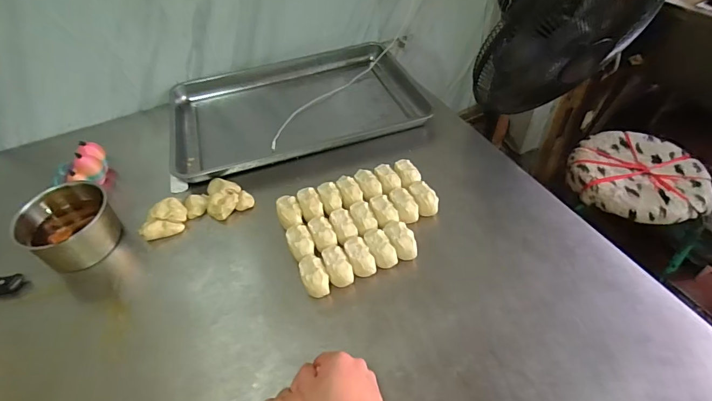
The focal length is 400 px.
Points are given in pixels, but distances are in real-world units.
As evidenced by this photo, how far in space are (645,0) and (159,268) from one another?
105.8 centimetres

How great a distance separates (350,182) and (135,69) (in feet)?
2.292

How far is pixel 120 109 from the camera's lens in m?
1.099

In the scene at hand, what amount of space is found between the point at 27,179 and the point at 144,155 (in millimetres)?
376

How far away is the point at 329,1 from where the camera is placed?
112.6cm

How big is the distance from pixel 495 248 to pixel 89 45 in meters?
1.039

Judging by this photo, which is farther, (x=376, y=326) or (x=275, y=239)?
(x=275, y=239)

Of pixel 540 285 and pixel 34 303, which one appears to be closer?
pixel 540 285

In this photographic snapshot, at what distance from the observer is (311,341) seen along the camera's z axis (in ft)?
2.052

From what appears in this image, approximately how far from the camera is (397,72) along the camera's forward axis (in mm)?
1084

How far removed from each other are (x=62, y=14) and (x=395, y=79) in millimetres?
803

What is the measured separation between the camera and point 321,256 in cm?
69.0

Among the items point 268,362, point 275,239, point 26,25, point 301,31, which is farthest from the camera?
point 301,31

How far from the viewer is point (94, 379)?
0.598m

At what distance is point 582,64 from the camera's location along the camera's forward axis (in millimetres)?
884

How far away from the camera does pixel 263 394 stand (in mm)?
574

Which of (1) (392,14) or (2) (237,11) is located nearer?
(2) (237,11)

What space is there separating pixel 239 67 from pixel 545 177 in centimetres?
126.7

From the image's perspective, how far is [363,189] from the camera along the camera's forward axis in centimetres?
78.5

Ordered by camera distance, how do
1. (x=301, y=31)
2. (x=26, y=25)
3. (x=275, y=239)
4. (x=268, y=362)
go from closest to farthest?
(x=268, y=362)
(x=275, y=239)
(x=26, y=25)
(x=301, y=31)

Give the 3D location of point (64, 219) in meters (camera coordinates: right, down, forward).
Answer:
(-0.590, 0.039, 0.796)

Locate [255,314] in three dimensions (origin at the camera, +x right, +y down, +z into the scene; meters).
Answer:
(-0.166, 0.189, 0.664)

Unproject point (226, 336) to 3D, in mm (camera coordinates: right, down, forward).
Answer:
(-207, 217, 639)
